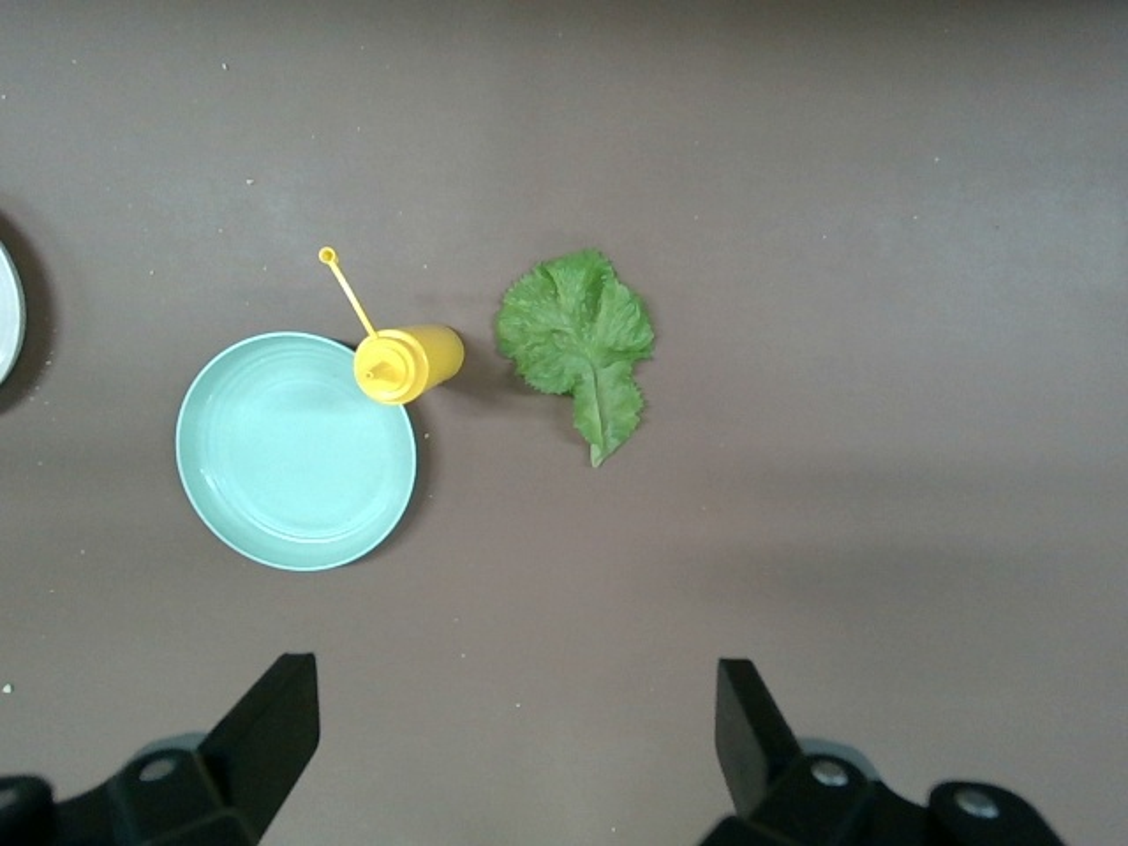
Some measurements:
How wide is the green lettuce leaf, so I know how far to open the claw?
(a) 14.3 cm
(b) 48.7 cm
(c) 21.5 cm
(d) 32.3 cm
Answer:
(a) 14.3 cm
